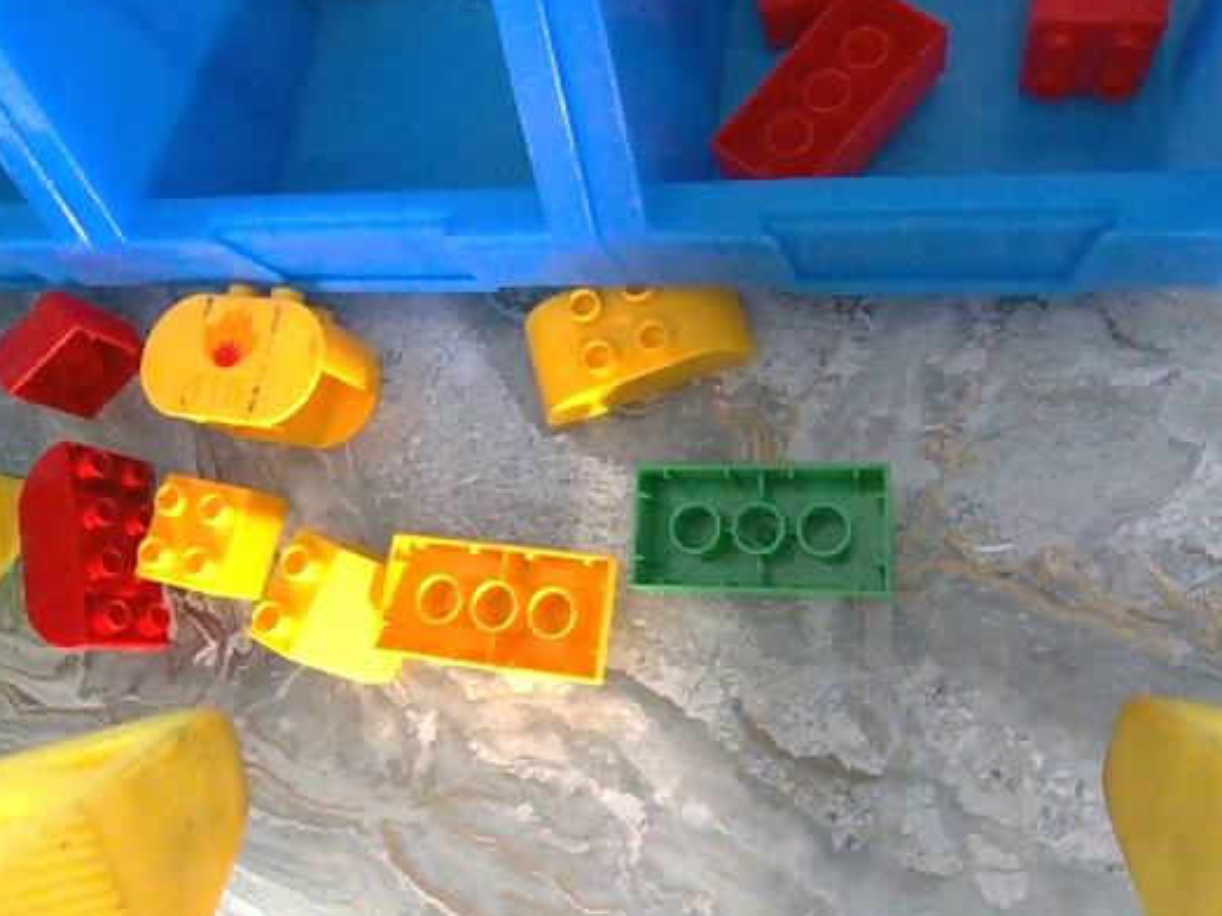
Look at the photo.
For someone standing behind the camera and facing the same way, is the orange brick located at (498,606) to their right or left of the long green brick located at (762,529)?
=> Left.
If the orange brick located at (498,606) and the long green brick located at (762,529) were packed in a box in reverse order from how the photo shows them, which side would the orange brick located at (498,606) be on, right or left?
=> Right.
